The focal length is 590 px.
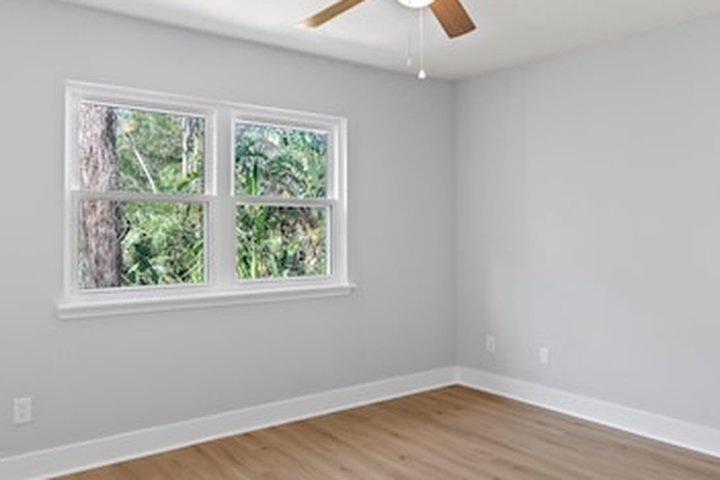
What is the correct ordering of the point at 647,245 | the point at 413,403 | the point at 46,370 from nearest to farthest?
the point at 46,370 → the point at 647,245 → the point at 413,403

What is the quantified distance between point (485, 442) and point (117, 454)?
210 centimetres

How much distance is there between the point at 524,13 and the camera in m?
3.26

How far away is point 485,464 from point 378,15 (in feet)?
8.32

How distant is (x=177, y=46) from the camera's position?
11.5ft

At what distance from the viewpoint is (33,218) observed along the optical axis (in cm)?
305

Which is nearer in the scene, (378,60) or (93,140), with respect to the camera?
(93,140)

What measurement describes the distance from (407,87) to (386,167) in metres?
0.67

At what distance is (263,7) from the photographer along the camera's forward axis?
317 cm

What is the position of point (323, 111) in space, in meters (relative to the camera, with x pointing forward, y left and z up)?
(4.15, 0.26, 0.90)

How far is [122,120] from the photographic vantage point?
11.2ft

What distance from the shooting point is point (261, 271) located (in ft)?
13.1

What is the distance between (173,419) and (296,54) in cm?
246

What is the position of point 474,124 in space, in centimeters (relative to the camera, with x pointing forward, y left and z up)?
(473, -92, 93)

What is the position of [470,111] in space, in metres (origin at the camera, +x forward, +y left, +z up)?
(4.76, -0.89, 1.04)

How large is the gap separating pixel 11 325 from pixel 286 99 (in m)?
2.10

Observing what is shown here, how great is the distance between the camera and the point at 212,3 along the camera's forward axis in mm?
3110

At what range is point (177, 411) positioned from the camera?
3.50 meters

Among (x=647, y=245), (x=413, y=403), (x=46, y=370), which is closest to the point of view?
(x=46, y=370)

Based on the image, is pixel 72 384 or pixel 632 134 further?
pixel 632 134

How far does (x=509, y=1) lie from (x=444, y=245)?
220cm

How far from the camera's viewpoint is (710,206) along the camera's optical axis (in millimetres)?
3376

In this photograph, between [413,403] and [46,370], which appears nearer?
[46,370]
